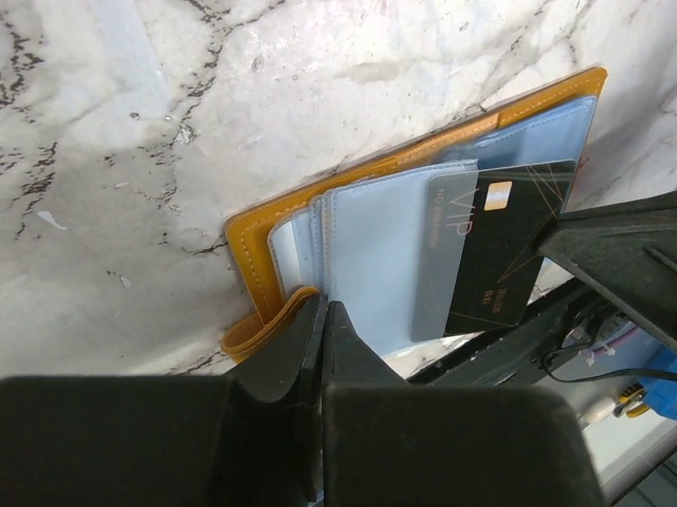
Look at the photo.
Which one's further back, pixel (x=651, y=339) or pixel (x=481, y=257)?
pixel (x=651, y=339)
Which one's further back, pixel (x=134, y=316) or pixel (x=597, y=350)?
pixel (x=597, y=350)
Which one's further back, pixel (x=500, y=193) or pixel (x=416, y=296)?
pixel (x=416, y=296)
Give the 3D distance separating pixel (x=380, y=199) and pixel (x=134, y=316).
8.3 cm
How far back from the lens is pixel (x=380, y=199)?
13.3 cm
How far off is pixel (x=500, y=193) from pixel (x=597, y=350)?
37.7 cm
